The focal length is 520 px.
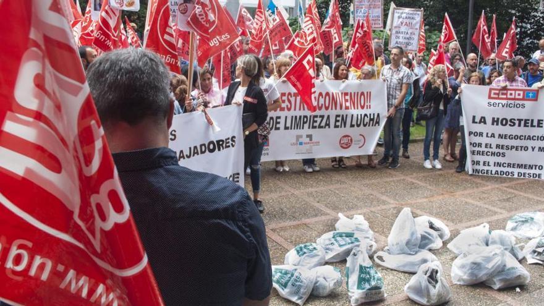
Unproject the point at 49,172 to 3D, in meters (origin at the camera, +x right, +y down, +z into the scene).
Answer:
(-0.41, 0.04, 0.96)

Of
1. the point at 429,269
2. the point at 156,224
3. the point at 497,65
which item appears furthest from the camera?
the point at 497,65

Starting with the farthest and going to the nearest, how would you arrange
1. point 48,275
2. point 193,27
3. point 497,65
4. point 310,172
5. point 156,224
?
point 497,65, point 310,172, point 193,27, point 156,224, point 48,275

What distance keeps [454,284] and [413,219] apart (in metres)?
0.76

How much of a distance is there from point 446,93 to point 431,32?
15009mm

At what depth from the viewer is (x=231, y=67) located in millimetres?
10469

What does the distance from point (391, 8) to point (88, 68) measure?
12493mm

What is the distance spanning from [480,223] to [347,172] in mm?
2890

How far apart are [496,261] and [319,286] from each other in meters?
1.51

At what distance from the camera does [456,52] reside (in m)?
13.5

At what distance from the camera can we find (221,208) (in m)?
1.43

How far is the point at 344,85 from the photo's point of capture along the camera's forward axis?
346 inches

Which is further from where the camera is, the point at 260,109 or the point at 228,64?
the point at 228,64

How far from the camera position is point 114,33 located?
6.31 m

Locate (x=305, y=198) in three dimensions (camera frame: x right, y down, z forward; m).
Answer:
(0.45, 0.61, 7.02)

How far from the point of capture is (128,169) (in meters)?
1.42

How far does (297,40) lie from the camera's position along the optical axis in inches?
370

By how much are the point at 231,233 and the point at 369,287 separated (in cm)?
284

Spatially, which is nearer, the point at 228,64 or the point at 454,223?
the point at 454,223

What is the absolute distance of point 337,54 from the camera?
11891 millimetres

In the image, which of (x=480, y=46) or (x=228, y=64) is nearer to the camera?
(x=228, y=64)

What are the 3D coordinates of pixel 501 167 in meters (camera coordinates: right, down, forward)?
(3.71, 0.23, 8.41)

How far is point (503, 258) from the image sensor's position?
4.35 metres
